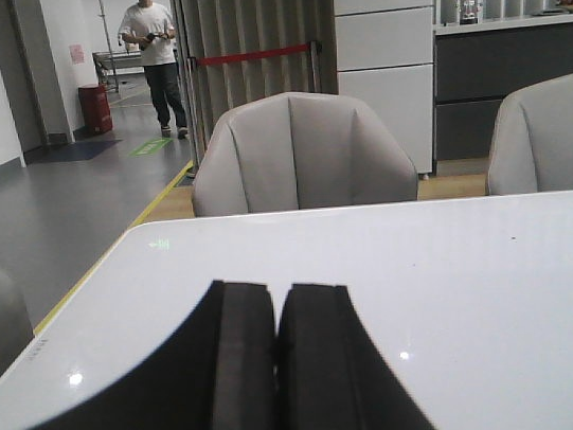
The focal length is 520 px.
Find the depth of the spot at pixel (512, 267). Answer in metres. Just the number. 0.669
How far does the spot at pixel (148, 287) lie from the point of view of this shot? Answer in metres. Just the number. 0.717
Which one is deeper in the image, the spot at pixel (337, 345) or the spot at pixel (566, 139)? spot at pixel (566, 139)
